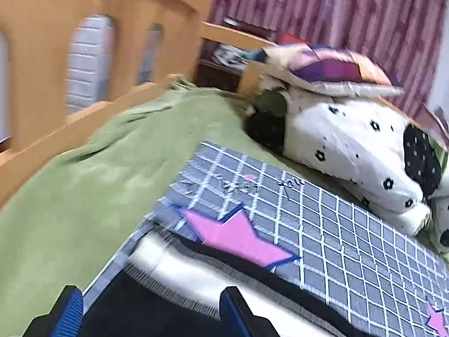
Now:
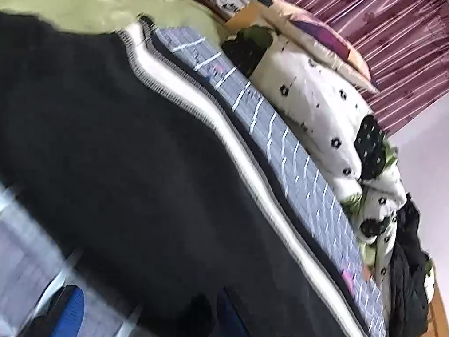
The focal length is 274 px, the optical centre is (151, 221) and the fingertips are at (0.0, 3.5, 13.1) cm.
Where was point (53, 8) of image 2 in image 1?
[63, 240]
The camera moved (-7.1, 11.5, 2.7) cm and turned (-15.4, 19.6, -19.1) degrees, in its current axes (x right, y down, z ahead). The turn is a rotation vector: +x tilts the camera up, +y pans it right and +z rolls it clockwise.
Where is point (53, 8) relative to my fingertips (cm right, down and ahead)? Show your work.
Match in image 1: (63, 240)
Lens distortion: too large to triangulate
Depth ≈ 19.0 cm
Right of the camera ≈ -9.3 cm
Down from the camera ≈ -20.4 cm
From the fingertips = (right, down, depth) - fingertips = (-9.3, -20.4, 19.0) - (0.0, 3.5, 13.1) = (-9.3, -23.9, 5.9) cm
Would closing now pinch that exact spot? no
